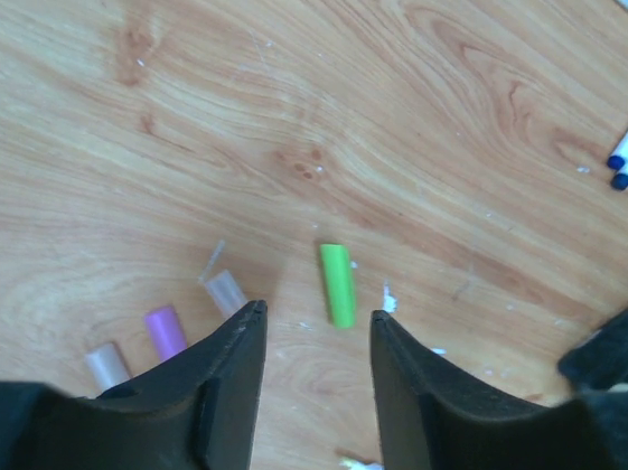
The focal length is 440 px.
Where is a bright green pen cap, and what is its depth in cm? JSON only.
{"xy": [336, 254], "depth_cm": 21.1}
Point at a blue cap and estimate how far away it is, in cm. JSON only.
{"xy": [621, 180], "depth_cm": 27.7}
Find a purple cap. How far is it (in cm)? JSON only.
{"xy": [167, 335], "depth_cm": 18.7}
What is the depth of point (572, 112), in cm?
27.2
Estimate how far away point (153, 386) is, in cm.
7.9
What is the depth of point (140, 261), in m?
0.191
